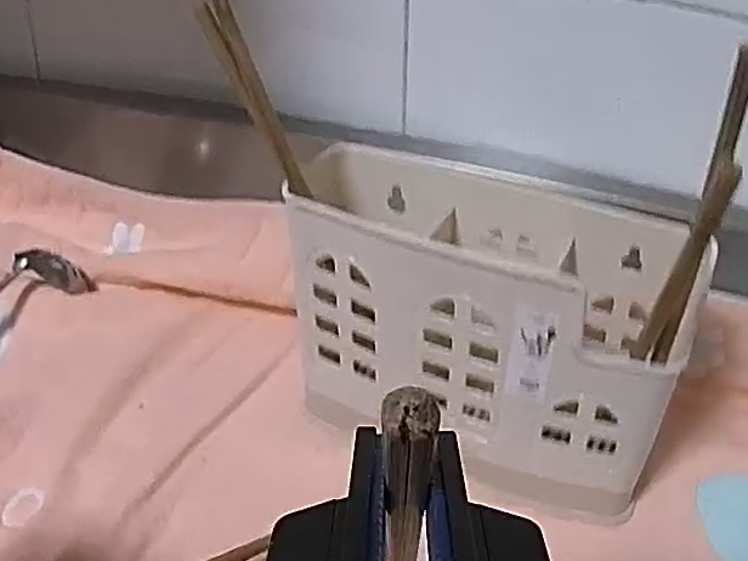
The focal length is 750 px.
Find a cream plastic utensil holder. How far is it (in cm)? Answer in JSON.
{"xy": [468, 285], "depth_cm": 31.1}
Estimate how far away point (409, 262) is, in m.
0.319
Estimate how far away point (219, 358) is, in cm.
45.1
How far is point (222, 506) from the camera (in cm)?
35.9
